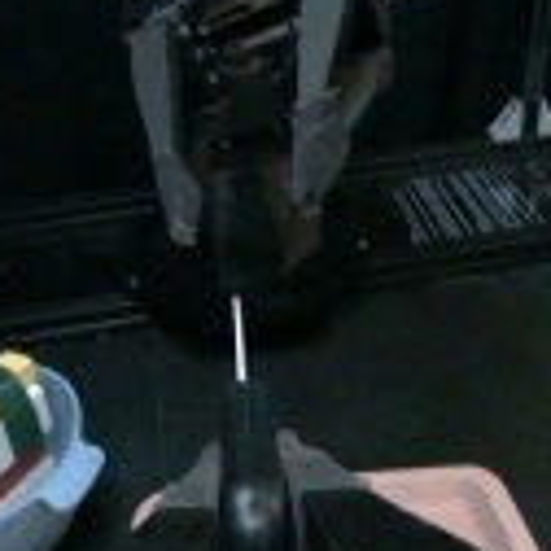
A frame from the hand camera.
Q1. distance from camera to the spot at column 312, row 286? No need to be exact. Tell me briefly.
A1. Close to 21 in.

Q2. distance from camera to the spot at column 505, row 421? No need to be exact. Tell me briefly.
A2. Somewhere near 18 in.

Q3. What depth does the camera see the spot at column 45, row 470 at? No need to be exact. Tell me briefly.
A3. Around 16 in.

Q4. depth from camera for the spot at column 111, row 111
No need to be exact. Tell me briefly.
A4. 27 in from the camera.

Q5. between the spot at column 456, row 312 and the spot at column 54, row 89 which is further from camera
Tell me briefly.
A5. Farther: the spot at column 54, row 89

